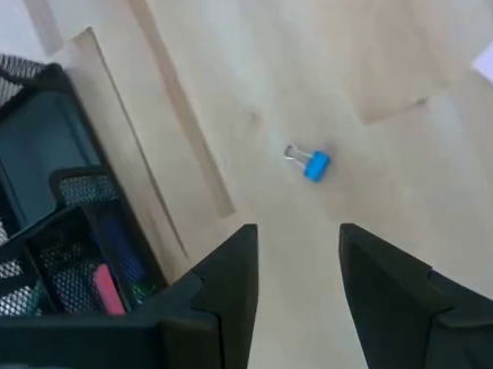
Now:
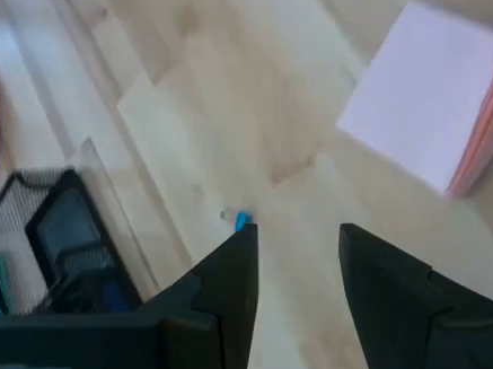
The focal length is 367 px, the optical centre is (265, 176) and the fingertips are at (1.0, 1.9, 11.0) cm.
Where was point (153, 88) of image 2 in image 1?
out of view
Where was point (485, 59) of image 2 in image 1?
out of view
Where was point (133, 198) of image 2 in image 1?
[151, 115]
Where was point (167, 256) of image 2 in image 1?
[194, 192]
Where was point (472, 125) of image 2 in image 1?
out of view
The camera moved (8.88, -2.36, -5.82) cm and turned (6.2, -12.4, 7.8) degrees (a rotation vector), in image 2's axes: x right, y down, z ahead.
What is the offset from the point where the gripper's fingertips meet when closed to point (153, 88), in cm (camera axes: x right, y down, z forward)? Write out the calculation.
Same point in image 1: out of view, so can't triangulate
Estimated depth ≈ 29.5 cm
Right of the camera = (x − centre x) × depth ÷ focal length = (153 − 265) × 29.5 ÷ 367 = -9.0 cm
Down from the camera = (y − centre y) × depth ÷ focal length = (88 − 176) × 29.5 ÷ 367 = -7.1 cm
Offset = (right, down, depth) − fingertips = (-9.0, -7.1, 29.5) − (1.0, 1.9, 11.0) = (-10.0, -9.0, 18.5) cm
Between the fingers? no
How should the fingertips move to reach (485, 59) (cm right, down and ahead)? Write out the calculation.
Same point in image 1: out of view, so can't triangulate
Estimated depth ≈ 17.2 cm
Right of the camera = (x − centre x) × depth ÷ focal length = (485 − 265) × 17.2 ÷ 367 = 10.3 cm
Down from the camera = (y − centre y) × depth ÷ focal length = (59 − 176) × 17.2 ÷ 367 = -5.5 cm
Offset = (right, down, depth) − fingertips = (10.3, -5.5, 17.2) − (1.0, 1.9, 11.0) = (9.3, -7.4, 6.2) cm
Between the fingers? no
